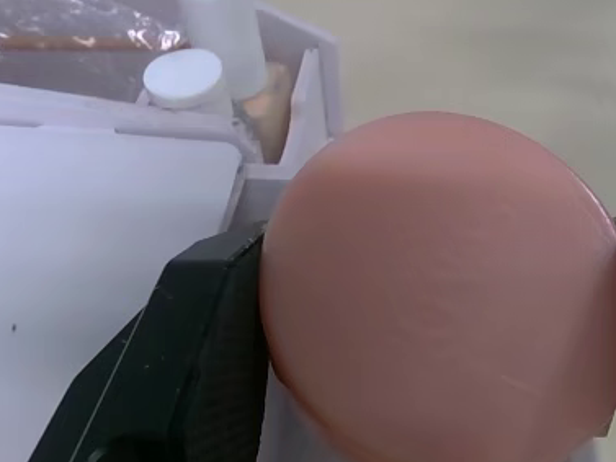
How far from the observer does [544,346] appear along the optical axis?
0.081 metres

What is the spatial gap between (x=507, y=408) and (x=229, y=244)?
0.042m

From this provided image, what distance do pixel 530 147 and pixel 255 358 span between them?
49 millimetres

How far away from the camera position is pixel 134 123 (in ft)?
0.570

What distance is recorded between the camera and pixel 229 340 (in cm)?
7.7

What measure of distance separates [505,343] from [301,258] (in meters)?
0.029

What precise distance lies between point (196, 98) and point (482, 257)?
0.133 m

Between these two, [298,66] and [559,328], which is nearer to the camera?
[559,328]

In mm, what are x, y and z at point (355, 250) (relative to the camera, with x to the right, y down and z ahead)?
(6, 3, 86)

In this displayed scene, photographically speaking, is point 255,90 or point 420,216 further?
point 255,90

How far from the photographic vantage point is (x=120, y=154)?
0.173 metres

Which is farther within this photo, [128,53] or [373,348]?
[128,53]

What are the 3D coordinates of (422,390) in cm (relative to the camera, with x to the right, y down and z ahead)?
(1.4, 2.0, 8.0)

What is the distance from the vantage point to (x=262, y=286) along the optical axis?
89mm

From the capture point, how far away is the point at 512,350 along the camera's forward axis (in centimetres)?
8.1

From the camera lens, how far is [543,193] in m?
0.088

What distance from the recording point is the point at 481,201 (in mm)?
88

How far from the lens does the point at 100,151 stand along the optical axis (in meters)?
0.174

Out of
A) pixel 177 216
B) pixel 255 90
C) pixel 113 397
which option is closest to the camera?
pixel 113 397

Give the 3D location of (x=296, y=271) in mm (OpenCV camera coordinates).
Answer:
(-1, 5, 87)

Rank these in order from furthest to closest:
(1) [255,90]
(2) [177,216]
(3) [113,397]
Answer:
(1) [255,90]
(2) [177,216]
(3) [113,397]

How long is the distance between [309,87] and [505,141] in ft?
0.631

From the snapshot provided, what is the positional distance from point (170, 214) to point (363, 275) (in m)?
0.083
